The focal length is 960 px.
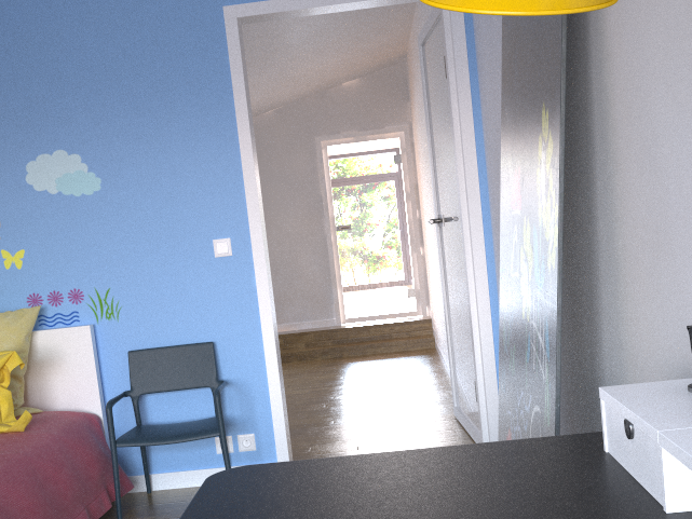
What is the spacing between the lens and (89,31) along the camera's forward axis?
4302 mm

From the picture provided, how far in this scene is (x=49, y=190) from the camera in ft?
14.2

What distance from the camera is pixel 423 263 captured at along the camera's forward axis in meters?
10.8

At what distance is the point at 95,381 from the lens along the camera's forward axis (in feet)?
14.0

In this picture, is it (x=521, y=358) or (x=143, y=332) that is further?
(x=143, y=332)

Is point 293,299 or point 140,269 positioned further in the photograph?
point 293,299

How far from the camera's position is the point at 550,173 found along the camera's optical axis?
2146 mm

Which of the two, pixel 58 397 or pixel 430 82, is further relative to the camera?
pixel 430 82

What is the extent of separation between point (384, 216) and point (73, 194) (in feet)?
22.1

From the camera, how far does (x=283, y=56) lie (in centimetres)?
811

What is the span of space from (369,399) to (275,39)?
9.45 feet

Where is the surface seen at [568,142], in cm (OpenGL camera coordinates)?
(56, 29, -248)

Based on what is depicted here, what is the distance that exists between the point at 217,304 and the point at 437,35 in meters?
1.63

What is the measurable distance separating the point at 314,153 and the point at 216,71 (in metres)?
6.52

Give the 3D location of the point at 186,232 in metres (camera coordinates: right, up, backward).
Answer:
(-0.72, 0.12, -4.32)

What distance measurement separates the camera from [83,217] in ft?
14.2

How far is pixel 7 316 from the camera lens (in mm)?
4152

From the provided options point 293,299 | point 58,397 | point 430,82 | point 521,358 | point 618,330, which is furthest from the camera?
point 293,299

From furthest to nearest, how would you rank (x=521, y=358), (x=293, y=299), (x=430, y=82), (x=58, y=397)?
(x=293, y=299) → (x=430, y=82) → (x=58, y=397) → (x=521, y=358)

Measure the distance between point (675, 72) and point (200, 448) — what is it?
10.6ft

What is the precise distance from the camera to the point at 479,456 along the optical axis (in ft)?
4.76

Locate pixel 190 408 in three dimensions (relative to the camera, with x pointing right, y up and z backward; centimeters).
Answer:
(-72, -69, -435)

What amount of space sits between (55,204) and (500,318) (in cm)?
229
